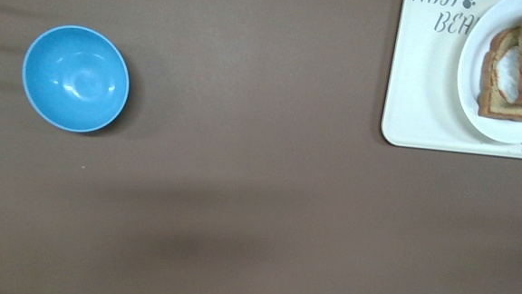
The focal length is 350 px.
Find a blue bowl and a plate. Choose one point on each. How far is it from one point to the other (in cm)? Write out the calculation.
Blue bowl: pixel (75, 77), depth ~ 49.4 cm
Plate: pixel (505, 15), depth ~ 52.3 cm
Offset in the image plane ~ 63.9 cm
Depth offset = 52.3 - 49.4 = 2.9 cm
Distance = sqrt(offset in the image plane**2 + depth offset**2) = sqrt(63.9**2 + 2.9**2) = 64.0 cm
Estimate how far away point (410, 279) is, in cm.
61.9
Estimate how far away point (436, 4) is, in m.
0.526
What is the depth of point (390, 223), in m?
0.595
